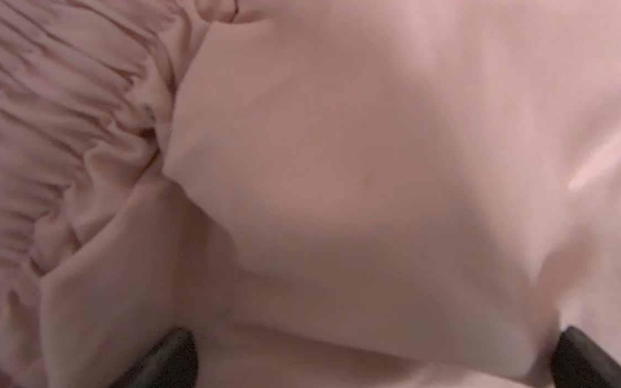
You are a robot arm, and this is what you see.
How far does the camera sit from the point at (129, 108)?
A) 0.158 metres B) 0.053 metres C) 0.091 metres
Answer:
C
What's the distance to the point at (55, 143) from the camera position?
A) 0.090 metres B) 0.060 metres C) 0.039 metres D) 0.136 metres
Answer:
A
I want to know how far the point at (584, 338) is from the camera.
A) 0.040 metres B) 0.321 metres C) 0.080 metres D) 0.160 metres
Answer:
C
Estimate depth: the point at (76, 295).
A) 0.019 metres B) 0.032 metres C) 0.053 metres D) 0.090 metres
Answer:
D
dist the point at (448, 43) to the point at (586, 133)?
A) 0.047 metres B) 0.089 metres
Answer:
A
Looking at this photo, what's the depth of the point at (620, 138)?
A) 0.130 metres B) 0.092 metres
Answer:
B
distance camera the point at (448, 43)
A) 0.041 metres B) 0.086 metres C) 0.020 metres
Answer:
B
